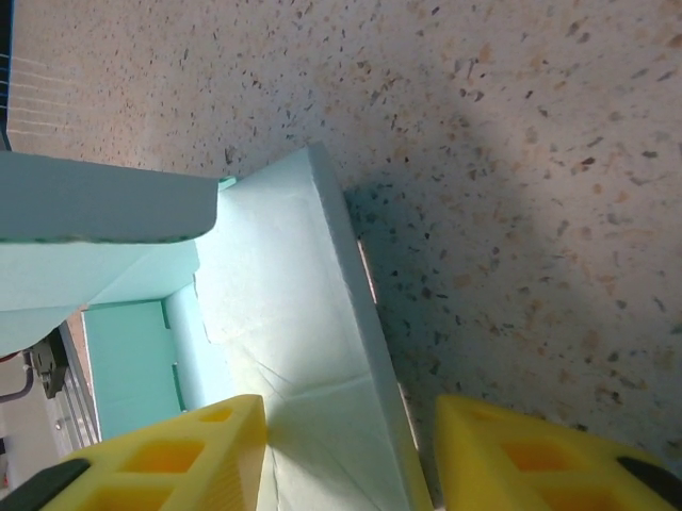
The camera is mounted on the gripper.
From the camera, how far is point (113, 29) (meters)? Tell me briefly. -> Point (113, 29) is at a depth of 0.262 meters.
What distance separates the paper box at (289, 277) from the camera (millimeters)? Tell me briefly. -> The camera is separated from the paper box at (289, 277) by 99 millimeters.
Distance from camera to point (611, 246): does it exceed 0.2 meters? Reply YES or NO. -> NO
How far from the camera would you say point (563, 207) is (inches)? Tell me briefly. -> From where the picture was taken, point (563, 207) is about 3.6 inches away.
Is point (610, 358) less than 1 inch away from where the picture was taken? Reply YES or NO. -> NO
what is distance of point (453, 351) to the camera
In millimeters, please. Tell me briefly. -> The estimated depth of point (453, 351) from the camera is 112 millimeters.
